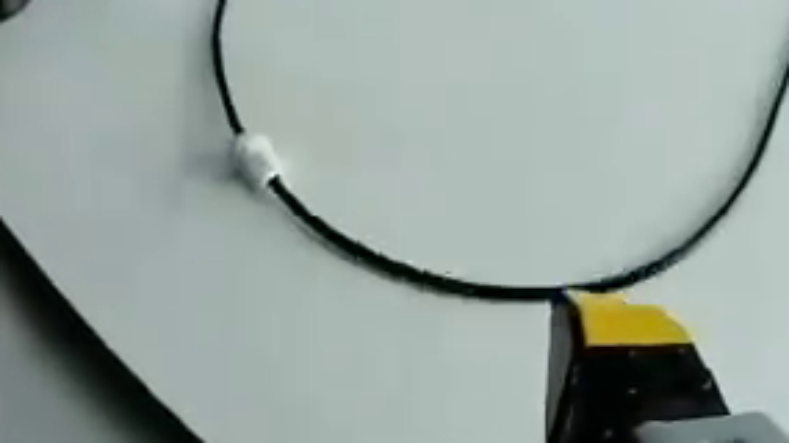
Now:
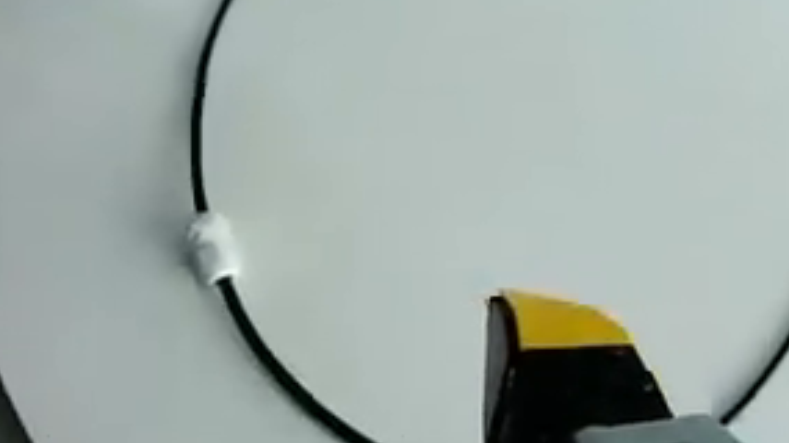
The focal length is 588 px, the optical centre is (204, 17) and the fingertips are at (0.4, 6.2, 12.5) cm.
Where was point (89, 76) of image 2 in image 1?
[115, 73]
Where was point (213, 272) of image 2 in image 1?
[263, 176]
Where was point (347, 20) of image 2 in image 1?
out of view
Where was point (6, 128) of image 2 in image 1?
[47, 127]
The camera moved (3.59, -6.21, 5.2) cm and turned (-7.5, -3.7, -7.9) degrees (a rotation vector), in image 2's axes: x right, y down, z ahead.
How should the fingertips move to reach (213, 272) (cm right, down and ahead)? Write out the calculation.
Same point in image 1: (263, 176)
Lens distortion: noticeable, but triangulation still works here
With the camera's turn undone = (263, 176) rotated by (7.5, 3.7, 7.9) degrees = (283, 106)
Disparity in y = 106 - 272 = -166 px
Pixels from centre = 106 - 17 = 89 px
Depth = (focal length * move down - pixels from centre * move ahead) / disparity = (588 * (-6.21) - 89 * 5.2) / (-166) = (-3651.48 - 462.8) / (-166) = -4114.28 / (-166) = 24.8 cm
Right of the camera ~ 0.4 cm
Down from the camera ~ 11.5 cm
From the fingertips = (right, down, depth) - fingertips = (0.4, 11.5, 24.8) - (0.4, 6.2, 12.5) = (0.0, 5.3, 12.3) cm
Between the fingers? no
